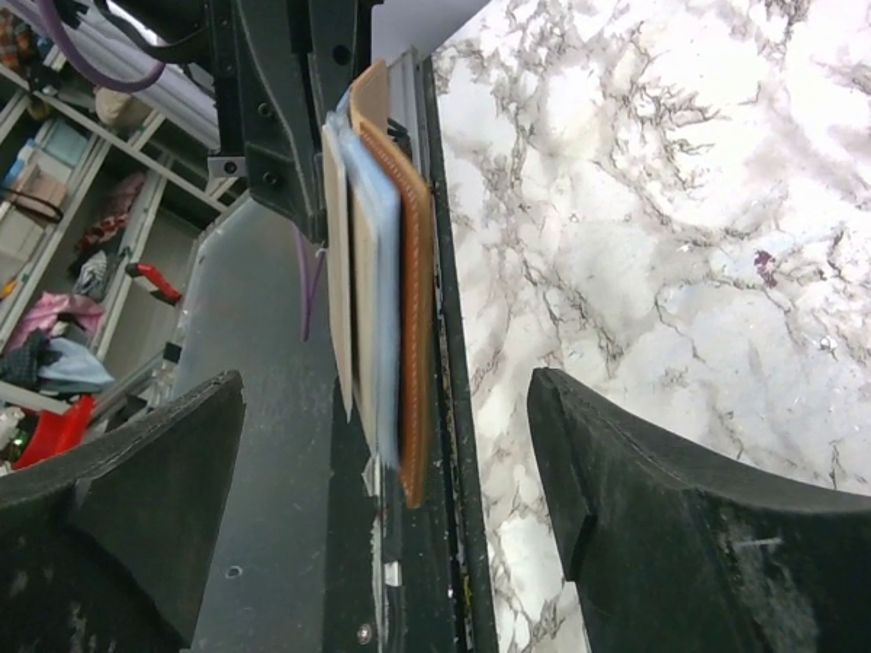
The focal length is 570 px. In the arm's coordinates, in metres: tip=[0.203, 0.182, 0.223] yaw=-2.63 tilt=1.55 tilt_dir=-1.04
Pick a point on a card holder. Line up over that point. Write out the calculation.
Card holder: at (414, 192)
Where the gripper would land: (388, 383)
Gap right in the picture: about 0.035 m
Gap up in the picture: about 0.022 m
Picture right, in the arm's axes = (cos(yaw), sin(yaw)) = (cos(-2.63), sin(-2.63)) = (-0.872, -0.490)
Picture up, in the arm's axes = (-sin(yaw), cos(yaw)) = (0.490, -0.872)
Move = gap right * picture right + gap up * picture up = 0.035 * (-0.872, -0.490) + 0.022 * (0.490, -0.872) = (-0.020, -0.036) m
Goal = tip + move = (0.203, 0.182) + (-0.020, -0.036) = (0.183, 0.146) m
Length of the move = sqrt((-0.020)^2 + (-0.036)^2) = 0.041 m
Lined up before moving (within 0.02 m)? 0.041 >= 0.02, so no
